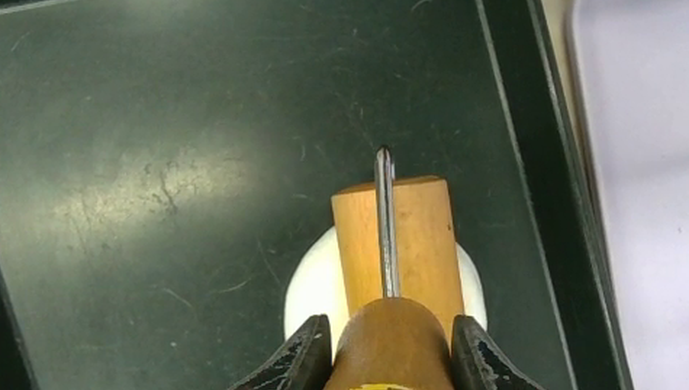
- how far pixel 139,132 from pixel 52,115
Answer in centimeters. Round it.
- 3 centimeters
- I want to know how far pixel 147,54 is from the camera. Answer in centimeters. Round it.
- 25 centimeters
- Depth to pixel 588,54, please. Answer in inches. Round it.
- 11 inches
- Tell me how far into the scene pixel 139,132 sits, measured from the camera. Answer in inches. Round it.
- 10 inches
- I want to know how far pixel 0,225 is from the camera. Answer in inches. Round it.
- 10 inches
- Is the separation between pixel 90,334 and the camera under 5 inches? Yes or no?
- no
